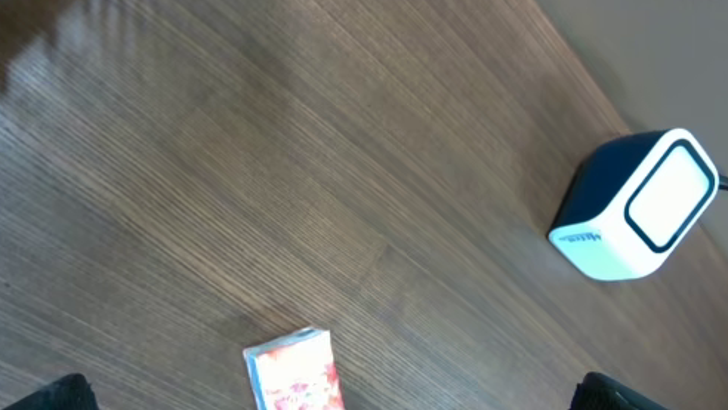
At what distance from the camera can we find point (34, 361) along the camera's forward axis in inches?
9.62

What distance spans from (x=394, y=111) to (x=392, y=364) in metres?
0.193

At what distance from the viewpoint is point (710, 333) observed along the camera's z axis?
0.578 metres

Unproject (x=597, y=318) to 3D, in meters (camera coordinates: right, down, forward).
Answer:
(0.229, 0.112, 0.477)

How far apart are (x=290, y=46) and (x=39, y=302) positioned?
224 millimetres

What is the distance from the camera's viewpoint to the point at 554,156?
0.465 metres

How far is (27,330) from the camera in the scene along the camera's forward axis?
244 millimetres

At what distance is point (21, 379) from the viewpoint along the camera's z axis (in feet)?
0.789

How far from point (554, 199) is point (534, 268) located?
0.231ft

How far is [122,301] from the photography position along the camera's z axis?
26.8cm

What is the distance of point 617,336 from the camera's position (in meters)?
0.492

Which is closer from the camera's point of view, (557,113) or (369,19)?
(369,19)

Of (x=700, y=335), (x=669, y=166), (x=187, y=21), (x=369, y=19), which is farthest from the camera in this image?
(x=700, y=335)

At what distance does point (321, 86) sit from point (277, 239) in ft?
0.374

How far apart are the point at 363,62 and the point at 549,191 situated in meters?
0.217

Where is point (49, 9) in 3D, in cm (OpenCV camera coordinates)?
(-17.6, -11.0, 26.3)

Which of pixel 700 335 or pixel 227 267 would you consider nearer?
pixel 227 267

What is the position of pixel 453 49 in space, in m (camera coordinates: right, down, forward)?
(0.074, -0.129, 0.413)

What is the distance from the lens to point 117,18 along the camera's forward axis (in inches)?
11.07

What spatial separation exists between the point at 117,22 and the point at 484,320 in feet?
1.130

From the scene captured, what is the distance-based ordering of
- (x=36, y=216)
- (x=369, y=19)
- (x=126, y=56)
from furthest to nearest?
(x=369, y=19) > (x=126, y=56) > (x=36, y=216)

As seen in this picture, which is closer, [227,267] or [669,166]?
[227,267]

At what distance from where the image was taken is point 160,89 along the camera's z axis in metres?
0.290
